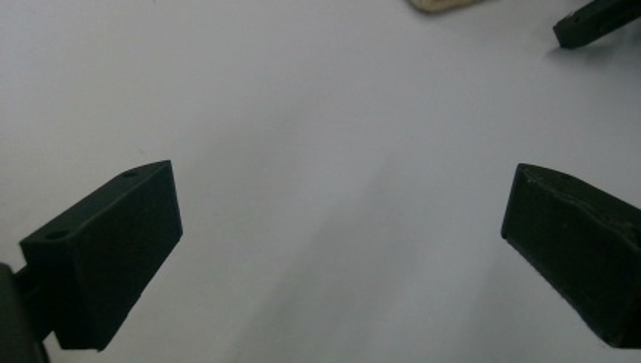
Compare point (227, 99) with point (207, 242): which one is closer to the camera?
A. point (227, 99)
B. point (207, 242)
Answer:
B
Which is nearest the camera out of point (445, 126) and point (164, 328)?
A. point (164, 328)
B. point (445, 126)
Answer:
A
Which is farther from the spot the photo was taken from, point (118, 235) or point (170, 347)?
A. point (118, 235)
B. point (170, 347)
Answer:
B
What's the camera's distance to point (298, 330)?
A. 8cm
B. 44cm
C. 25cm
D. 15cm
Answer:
D
